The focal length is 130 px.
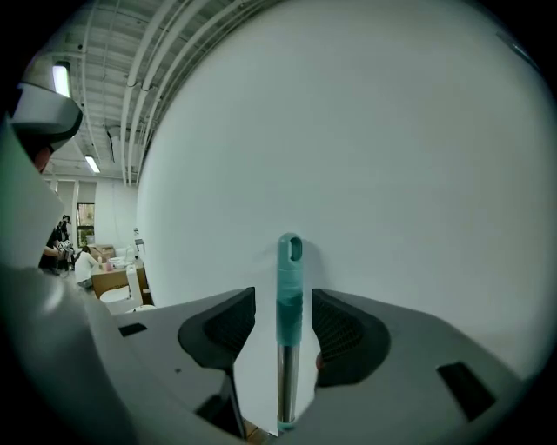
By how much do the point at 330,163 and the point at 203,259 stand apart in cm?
24.2

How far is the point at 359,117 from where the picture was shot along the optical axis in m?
0.10

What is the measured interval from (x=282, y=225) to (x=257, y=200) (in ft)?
0.15

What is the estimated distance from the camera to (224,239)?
0.18 metres

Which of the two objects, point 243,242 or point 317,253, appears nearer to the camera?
point 317,253

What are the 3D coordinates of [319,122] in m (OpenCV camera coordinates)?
(0.043, -0.108, 0.117)

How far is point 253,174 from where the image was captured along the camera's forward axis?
161mm

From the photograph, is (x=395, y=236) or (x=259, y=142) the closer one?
(x=395, y=236)

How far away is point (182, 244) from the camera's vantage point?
252 mm

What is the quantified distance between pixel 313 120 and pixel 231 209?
15.1cm

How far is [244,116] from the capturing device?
17.3 cm

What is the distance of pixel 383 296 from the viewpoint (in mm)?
92

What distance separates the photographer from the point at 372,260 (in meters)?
0.10

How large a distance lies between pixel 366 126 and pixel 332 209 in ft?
0.30

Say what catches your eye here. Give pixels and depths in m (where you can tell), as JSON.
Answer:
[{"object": "white wall", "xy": [392, 173], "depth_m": 0.089}, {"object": "mop handle", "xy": [290, 286]}]

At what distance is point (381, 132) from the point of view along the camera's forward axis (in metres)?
0.09

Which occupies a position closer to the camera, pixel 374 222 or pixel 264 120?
pixel 374 222

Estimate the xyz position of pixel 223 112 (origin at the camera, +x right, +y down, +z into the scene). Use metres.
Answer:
(-0.111, -0.219, 0.201)
